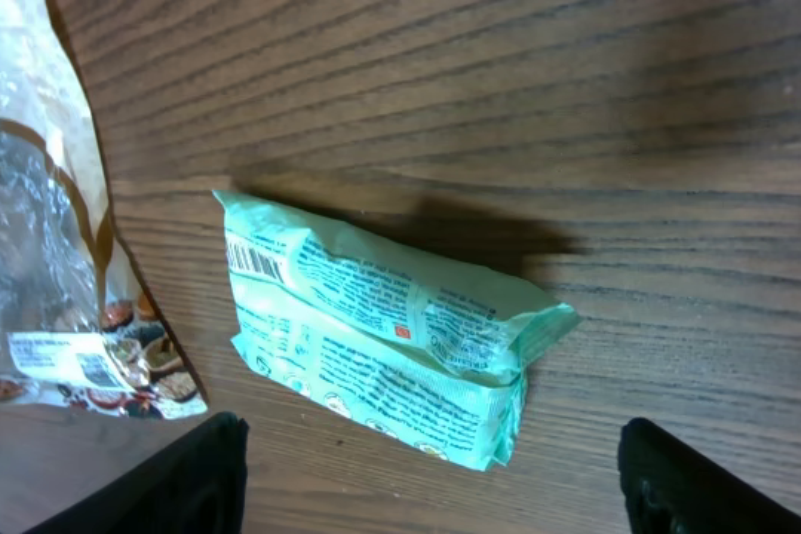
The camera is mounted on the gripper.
Prompt: In a horizontally flipped, selfie-style version of this photo, is the black barcode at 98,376 on the right or left?
Response: right

Prompt: A rope from the camera is just long enough to reach the crinkly mint-green plastic packet at 392,328. Would it reach the black barcode too?
Response: no

Prompt: If a person looks straight into the lens, is the black barcode on their right side relative to the crinkly mint-green plastic packet at 392,328?
Response: yes

Prompt: If the crinkly mint-green plastic packet at 392,328 were picked up and set down right beside the black barcode, would it have moved mostly toward the camera or away from the camera?
Response: away from the camera

